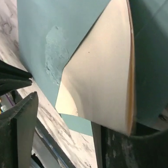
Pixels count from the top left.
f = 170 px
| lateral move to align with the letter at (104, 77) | 0.025 m right. |
